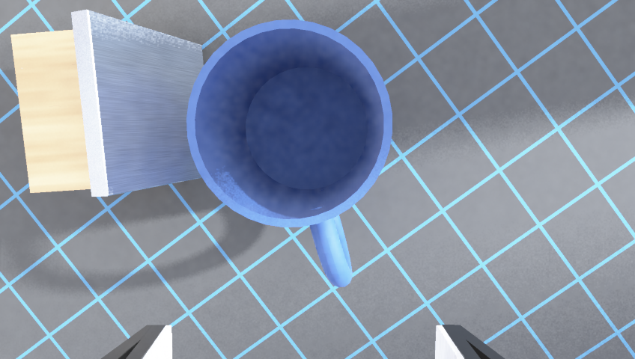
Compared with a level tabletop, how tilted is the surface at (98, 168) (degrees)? 14
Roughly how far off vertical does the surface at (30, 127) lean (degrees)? 90
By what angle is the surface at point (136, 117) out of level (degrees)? 76
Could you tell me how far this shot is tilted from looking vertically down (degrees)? 6
